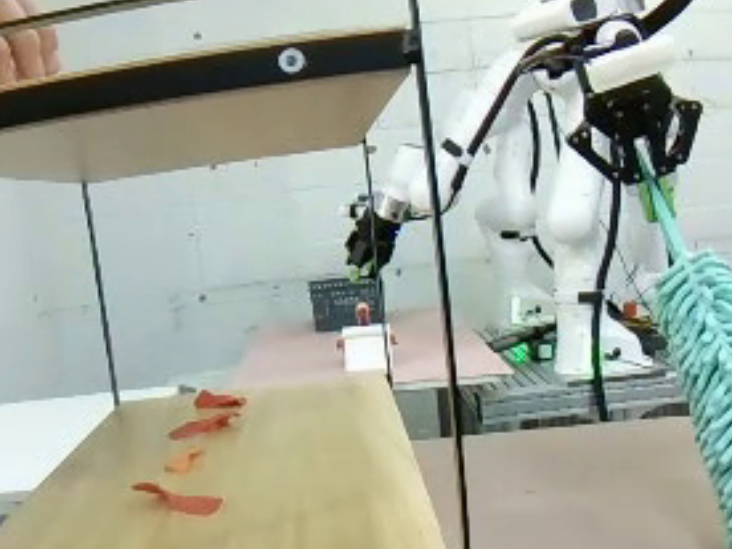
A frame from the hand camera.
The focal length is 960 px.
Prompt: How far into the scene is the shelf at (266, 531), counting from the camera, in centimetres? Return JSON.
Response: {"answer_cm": 37.7}

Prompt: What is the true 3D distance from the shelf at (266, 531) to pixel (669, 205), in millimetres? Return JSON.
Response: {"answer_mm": 583}

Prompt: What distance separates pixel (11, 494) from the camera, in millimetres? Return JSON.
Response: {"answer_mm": 1065}

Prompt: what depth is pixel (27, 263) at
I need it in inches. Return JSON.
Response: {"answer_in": 132.7}

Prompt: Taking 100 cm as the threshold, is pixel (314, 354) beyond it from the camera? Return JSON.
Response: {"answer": true}

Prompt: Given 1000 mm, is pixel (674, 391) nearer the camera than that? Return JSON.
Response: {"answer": false}

